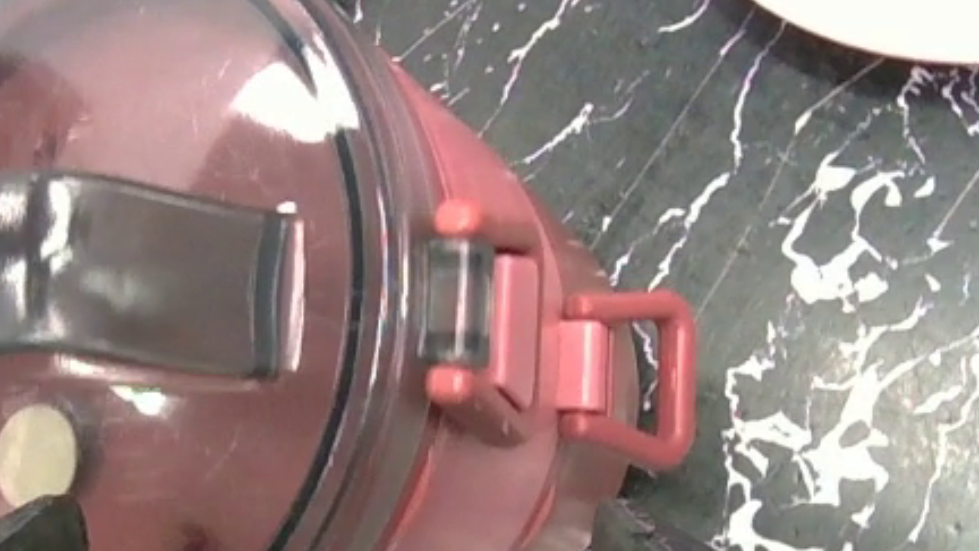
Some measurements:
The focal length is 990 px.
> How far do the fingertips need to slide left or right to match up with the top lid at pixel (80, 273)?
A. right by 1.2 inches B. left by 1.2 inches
B
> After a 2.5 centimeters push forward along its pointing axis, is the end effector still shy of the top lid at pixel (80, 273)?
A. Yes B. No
B
